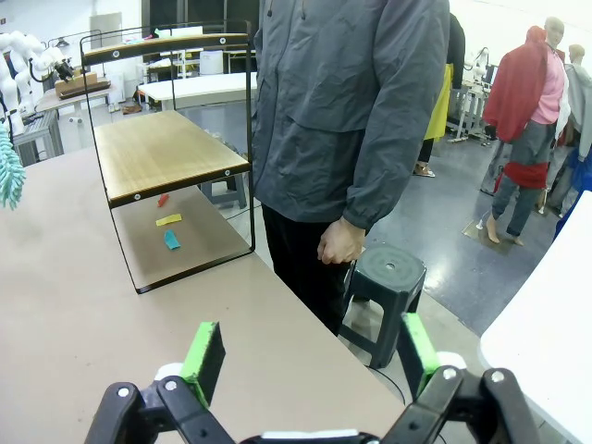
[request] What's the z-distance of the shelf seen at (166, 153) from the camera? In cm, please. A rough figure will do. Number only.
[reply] 49
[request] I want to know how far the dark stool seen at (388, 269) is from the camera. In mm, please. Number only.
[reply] 1243
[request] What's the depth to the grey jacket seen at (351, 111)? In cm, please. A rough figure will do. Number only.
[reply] 56
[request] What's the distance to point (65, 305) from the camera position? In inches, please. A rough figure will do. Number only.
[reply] 17
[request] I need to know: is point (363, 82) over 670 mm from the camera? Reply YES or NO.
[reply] NO
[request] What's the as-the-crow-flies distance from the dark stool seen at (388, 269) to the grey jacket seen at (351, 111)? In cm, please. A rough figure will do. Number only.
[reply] 81
